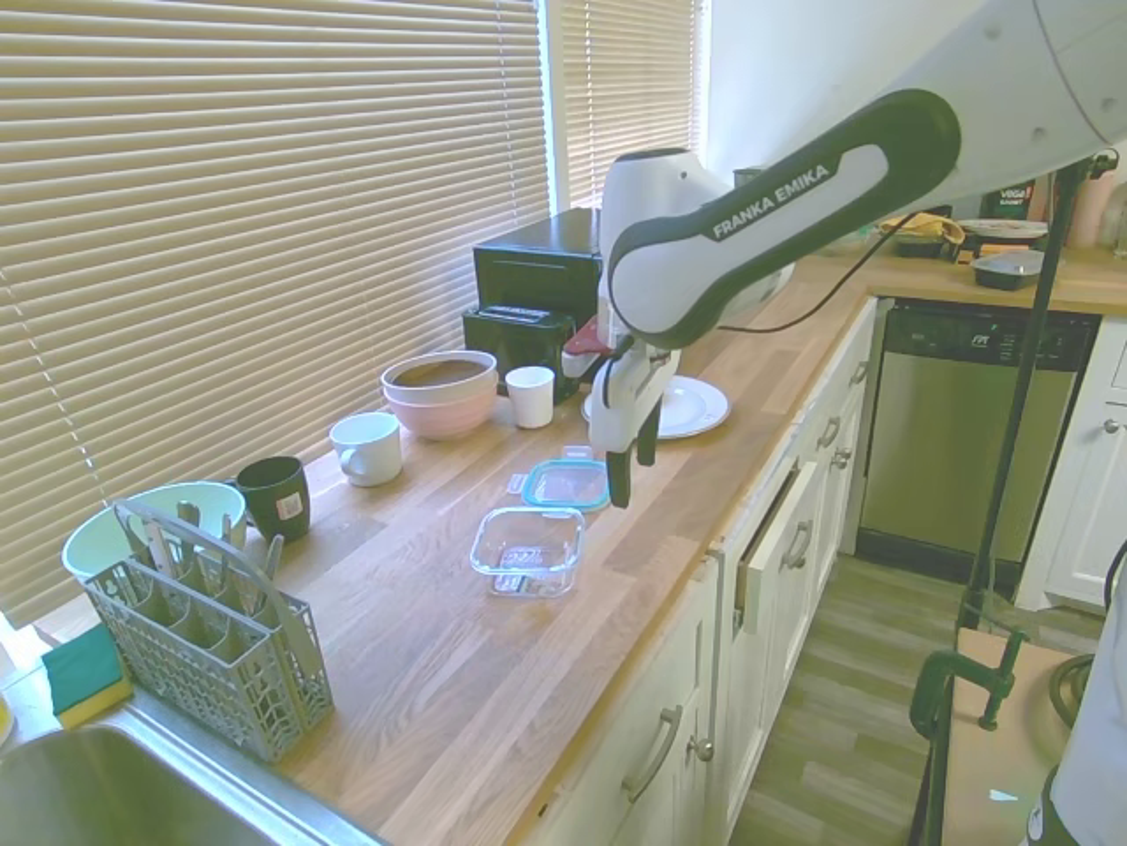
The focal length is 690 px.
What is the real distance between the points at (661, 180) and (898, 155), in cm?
22.8
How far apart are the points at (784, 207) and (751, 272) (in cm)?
4.8
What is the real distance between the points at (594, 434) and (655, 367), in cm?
11.6
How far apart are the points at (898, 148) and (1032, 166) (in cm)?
8.1
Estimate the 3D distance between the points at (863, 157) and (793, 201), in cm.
4.7
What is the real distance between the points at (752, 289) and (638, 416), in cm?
18.2
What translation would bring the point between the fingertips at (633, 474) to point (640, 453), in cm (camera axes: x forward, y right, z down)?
3.2, 1.2, -2.3
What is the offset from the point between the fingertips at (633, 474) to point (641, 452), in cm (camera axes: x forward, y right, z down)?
3.0, 1.3, -2.5
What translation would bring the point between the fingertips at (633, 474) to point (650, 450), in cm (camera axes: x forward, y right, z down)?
2.3, 2.3, -2.7
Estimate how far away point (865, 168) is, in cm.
41.6
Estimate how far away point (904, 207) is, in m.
0.425
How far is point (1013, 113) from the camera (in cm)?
38.6
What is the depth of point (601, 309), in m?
0.680
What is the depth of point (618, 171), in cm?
61.1
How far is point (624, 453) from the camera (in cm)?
71.3
